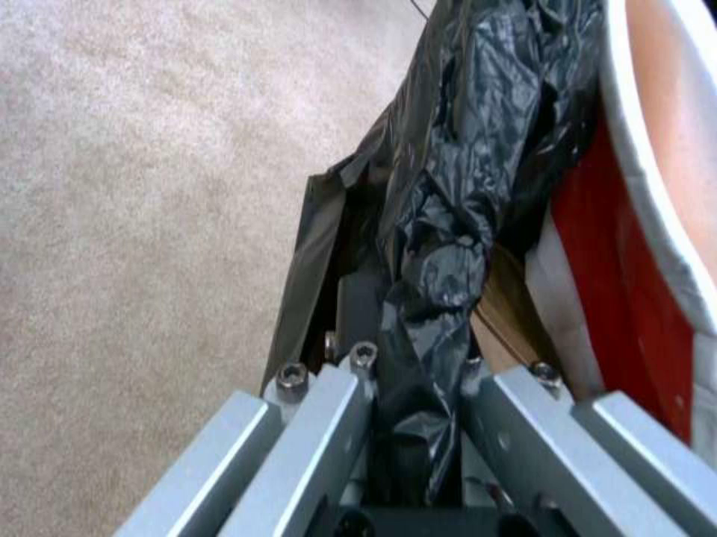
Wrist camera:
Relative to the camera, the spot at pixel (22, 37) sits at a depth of 21.3 inches.
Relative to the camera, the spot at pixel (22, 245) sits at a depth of 16.4 inches.
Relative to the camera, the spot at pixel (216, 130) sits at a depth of 26.2 inches.
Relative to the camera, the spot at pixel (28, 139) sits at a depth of 18.7 inches.
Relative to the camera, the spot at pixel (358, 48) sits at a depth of 45.5 inches.
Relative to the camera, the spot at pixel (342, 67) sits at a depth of 40.9 inches.
